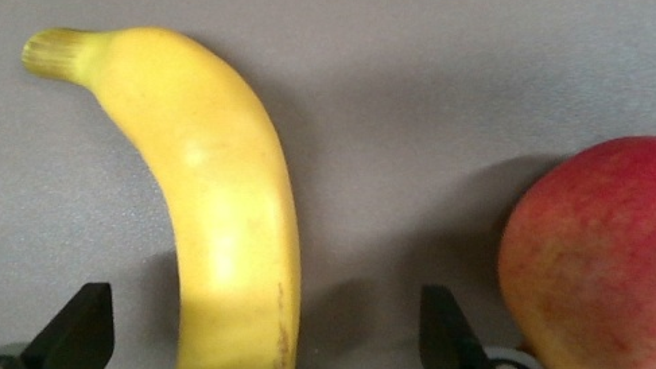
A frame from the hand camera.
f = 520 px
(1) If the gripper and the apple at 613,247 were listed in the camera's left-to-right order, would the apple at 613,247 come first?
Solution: No
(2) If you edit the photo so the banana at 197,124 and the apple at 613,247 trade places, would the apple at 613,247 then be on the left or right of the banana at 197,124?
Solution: Left
